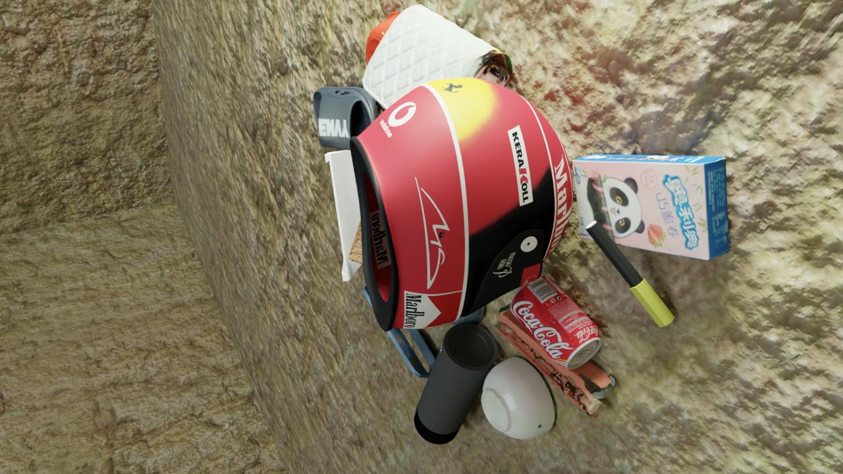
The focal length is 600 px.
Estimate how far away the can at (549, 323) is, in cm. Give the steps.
Edge pixels: (522, 286), (590, 359)
Physical size across the view ≈ 11.8 cm
Size in pixels = √((590 − 522)² + (359 − 286)²) = 100 px
Depth = focal length × physical size / size in pixels = 600 × 11.8 / 100 = 70.8 cm
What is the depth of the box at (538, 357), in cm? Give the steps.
Edge pixels: (498, 314), (605, 405)
Physical size across the view ≈ 17.5 cm
Size in pixels = √((605 − 498)² + (405 − 314)²) = 140 px
Depth = focal length × physical size / size in pixels = 600 × 17.5 / 140 = 75.0 cm
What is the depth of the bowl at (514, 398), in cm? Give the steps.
Edge pixels: (517, 356), (517, 439)
Physical size across the view ≈ 11.6 cm
Size in pixels = 439 − 356 = 83 px
Depth = focal length × physical size / size in pixels = 600 × 11.6 / 83 = 83.9 cm
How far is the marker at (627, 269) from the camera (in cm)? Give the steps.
Edge pixels: (590, 223), (669, 324)
Physical size across the view ≈ 12.8 cm
Size in pixels = √((669 − 590)² + (324 − 223)²) = 128 px
Depth = focal length × physical size / size in pixels = 600 × 12.8 / 128 = 60.0 cm
